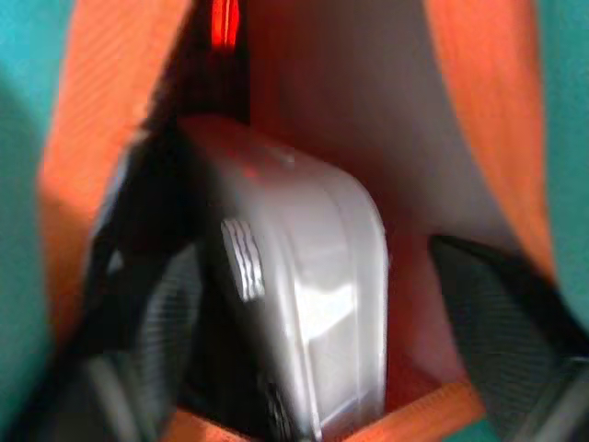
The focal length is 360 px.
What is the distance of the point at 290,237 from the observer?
72 mm

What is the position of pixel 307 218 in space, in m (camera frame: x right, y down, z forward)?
(0.003, -0.001, 0.075)

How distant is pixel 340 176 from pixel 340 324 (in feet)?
0.111

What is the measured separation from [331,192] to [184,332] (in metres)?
0.048

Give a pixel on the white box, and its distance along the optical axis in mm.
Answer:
(309, 303), 74 mm

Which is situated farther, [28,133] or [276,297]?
[276,297]

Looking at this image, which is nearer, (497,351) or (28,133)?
(28,133)

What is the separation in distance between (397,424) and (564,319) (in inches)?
1.87

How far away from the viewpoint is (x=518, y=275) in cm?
6.9

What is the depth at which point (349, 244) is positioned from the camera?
0.077m

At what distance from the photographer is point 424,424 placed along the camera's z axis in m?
0.087

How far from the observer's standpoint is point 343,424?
0.087 metres

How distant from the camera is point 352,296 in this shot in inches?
3.11

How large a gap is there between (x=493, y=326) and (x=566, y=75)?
48 millimetres

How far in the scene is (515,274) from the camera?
0.228 feet

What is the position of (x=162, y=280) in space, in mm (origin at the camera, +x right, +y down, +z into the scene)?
(-26, 12, 72)

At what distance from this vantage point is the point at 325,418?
8.4 cm
